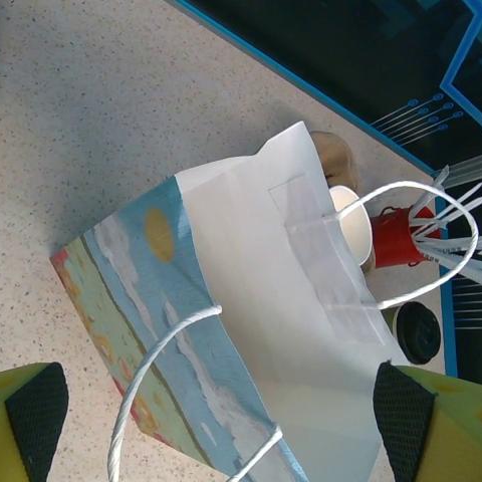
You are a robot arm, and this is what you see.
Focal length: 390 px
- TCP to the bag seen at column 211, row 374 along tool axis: 9 cm
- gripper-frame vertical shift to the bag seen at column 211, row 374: 9 cm down
